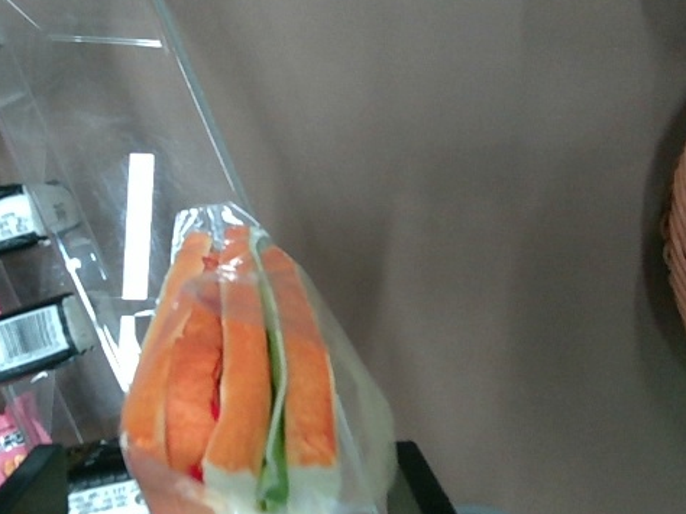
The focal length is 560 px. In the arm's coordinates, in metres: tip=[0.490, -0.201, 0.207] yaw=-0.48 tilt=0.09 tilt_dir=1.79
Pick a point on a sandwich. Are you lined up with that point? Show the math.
Sandwich: pixel (230, 387)
Spot straight below the gripper: (232, 448)
Gap right in the picture ~ 0.003 m
Gap up in the picture ~ 0.025 m
Picture right, in the arm's axes = (cos(yaw), sin(yaw)) = (cos(-0.48), sin(-0.48)) = (0.887, -0.462)
Picture up, in the arm's axes = (-sin(yaw), cos(yaw)) = (0.462, 0.887)
Move = gap right * picture right + gap up * picture up = 0.003 * (0.887, -0.462) + 0.025 * (0.462, 0.887) = (0.014, 0.021) m
New position = tip + move = (0.490, -0.201) + (0.014, 0.021) = (0.504, -0.180) m
Distance to move = sqrt(0.014**2 + 0.021**2) = 0.025 m
Lined up (within 0.02 m)? 0.025 >= 0.02, so no
